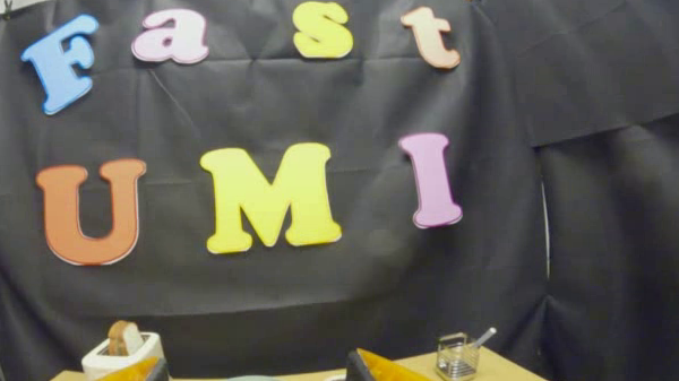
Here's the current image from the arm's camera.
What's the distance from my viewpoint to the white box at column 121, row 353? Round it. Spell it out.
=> Fifty-seven centimetres
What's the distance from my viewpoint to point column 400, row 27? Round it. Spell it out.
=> One hundred fifteen centimetres
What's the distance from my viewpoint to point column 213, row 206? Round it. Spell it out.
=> Eighty-eight centimetres
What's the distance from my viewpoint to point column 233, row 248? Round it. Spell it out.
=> Eighty-seven centimetres
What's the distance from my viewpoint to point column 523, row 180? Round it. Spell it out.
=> One hundred thirteen centimetres
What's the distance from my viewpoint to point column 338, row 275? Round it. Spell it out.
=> Ninety-three centimetres
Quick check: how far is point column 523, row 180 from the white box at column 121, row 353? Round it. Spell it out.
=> One hundred twenty-four centimetres
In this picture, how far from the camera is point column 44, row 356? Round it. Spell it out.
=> Sixty-eight centimetres
